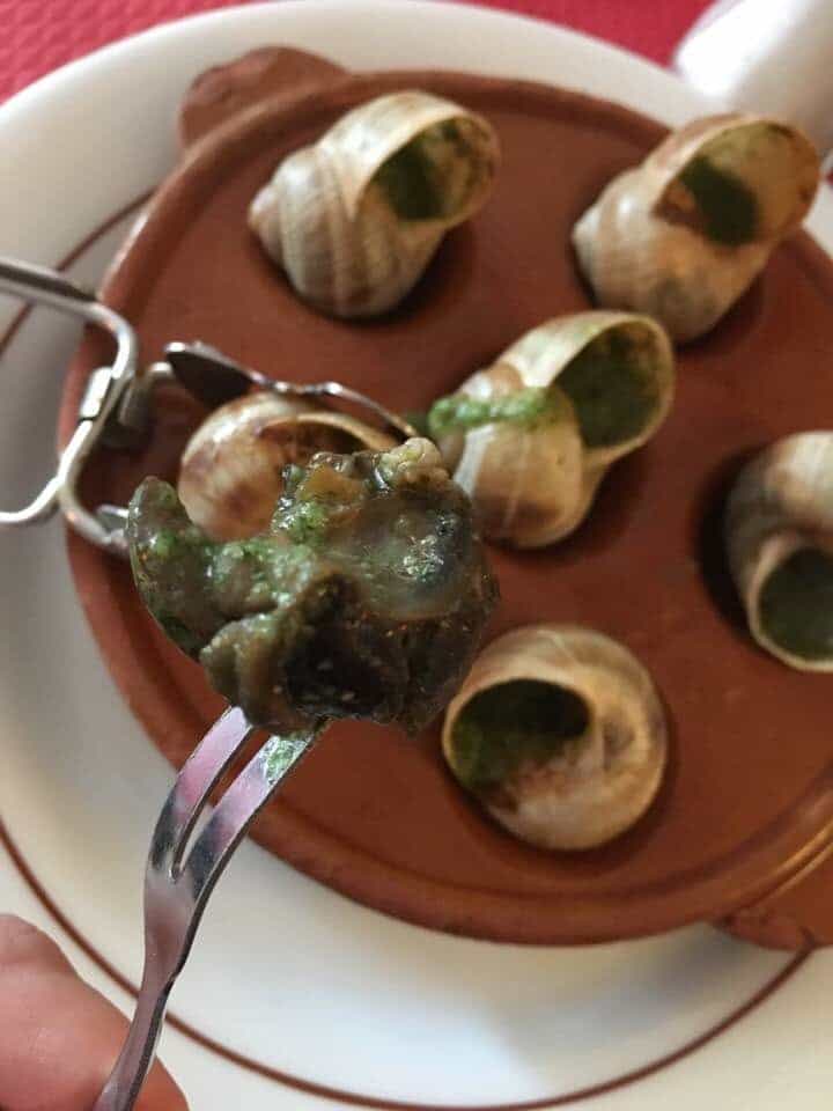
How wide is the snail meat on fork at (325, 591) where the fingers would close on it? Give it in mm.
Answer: Around 30 millimeters.
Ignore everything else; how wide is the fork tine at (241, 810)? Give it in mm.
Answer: Around 3 millimeters.
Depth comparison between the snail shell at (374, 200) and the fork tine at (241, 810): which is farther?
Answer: The snail shell.
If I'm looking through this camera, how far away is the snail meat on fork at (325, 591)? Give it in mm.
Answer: Around 135 millimeters.
